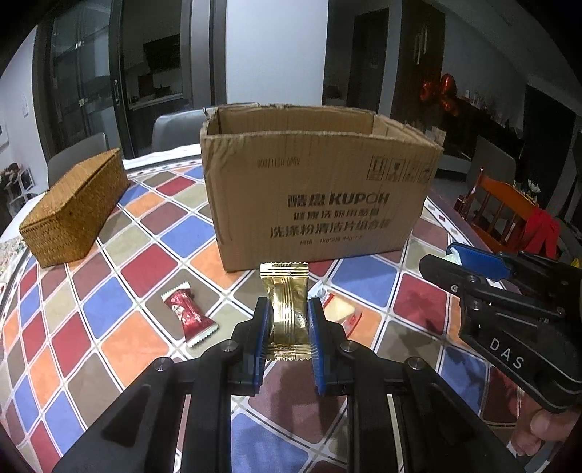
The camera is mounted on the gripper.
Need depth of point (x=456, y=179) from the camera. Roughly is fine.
231 centimetres
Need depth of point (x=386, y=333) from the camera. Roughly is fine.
19 centimetres
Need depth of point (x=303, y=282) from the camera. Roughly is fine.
13 centimetres
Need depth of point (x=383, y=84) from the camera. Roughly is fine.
193 centimetres
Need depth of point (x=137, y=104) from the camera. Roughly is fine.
222 centimetres
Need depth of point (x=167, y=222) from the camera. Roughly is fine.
30 centimetres
